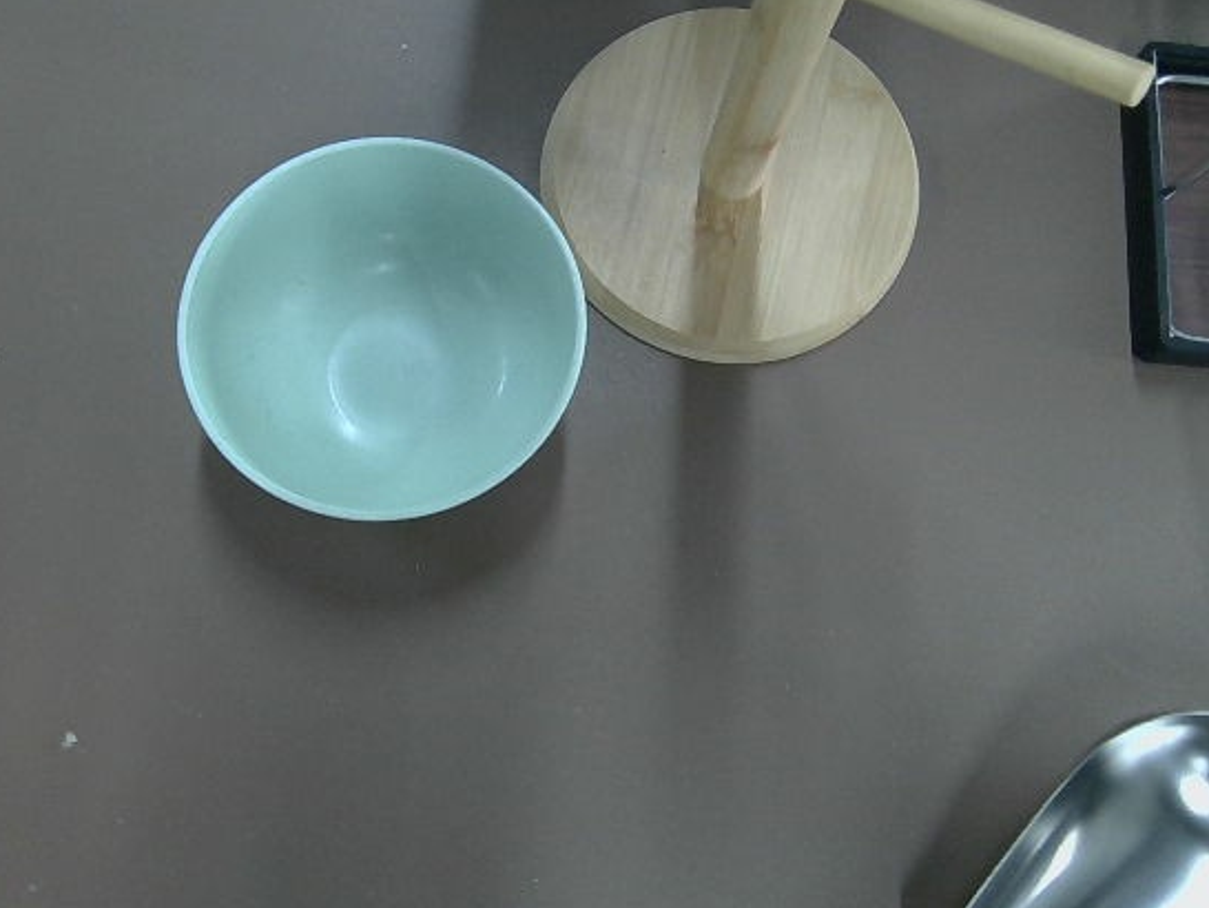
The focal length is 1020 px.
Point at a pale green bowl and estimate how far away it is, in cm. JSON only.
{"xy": [381, 331], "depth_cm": 38.3}
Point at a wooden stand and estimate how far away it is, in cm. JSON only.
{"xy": [740, 198], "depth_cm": 39.8}
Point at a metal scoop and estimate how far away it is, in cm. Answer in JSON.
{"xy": [1114, 862], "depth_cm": 33.2}
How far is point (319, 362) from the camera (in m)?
0.38
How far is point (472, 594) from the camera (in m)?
0.37
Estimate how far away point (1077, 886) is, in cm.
33.1
